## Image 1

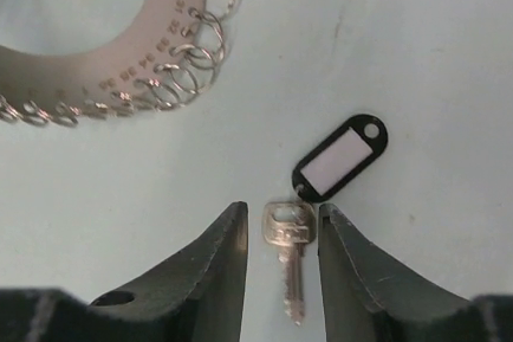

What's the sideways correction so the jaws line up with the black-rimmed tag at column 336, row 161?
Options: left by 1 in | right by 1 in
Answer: right by 1 in
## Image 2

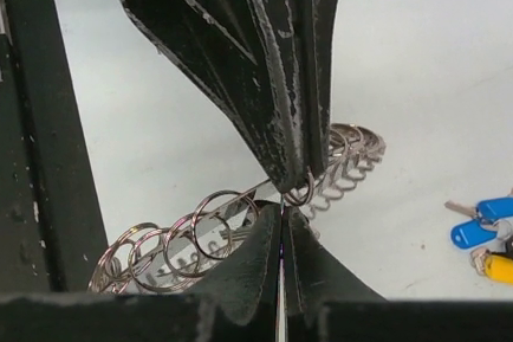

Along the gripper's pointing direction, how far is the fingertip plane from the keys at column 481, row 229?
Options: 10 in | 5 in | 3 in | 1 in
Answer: 5 in
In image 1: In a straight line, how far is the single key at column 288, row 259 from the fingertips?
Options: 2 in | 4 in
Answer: 2 in
